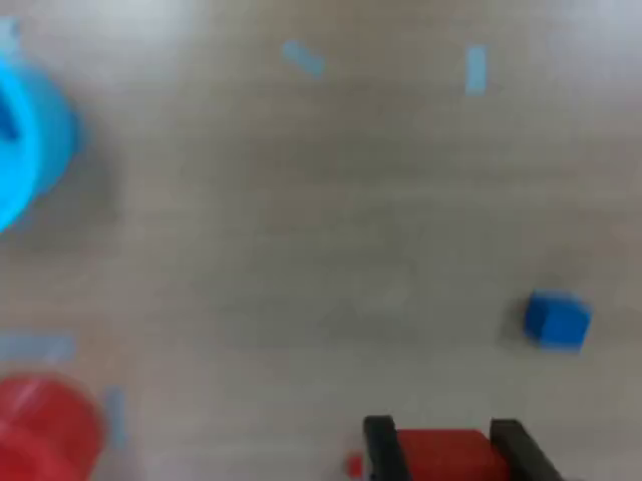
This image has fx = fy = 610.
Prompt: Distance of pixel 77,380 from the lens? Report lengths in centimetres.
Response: About 36.7cm.

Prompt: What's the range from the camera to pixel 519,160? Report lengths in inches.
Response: Somewhere near 13.7in.

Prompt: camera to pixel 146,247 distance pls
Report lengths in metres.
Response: Depth: 0.346m.

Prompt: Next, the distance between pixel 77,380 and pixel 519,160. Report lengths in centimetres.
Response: Close to 28.6cm.

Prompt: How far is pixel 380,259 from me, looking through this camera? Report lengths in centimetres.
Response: Estimated at 35.8cm.

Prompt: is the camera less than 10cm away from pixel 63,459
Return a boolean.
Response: False

